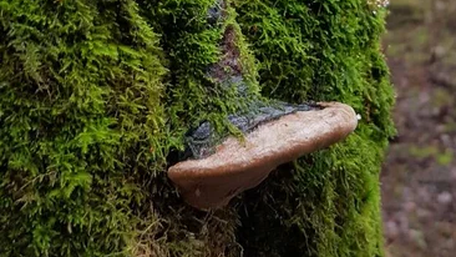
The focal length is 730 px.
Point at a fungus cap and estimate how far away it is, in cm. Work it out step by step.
Pixel: (261, 155)
Edges: (181, 192), (353, 110)
Size in pixels = sqrt((353 - 181)**2 + (192 - 110)**2) = 191 px
Actual size ~ 11.0 cm
Depth = focal length * actual size / size in pixels = 730 * 11.0 / 191 = 42.0 cm
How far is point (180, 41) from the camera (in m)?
0.469
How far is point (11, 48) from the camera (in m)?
0.424
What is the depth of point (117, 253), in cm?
42.5
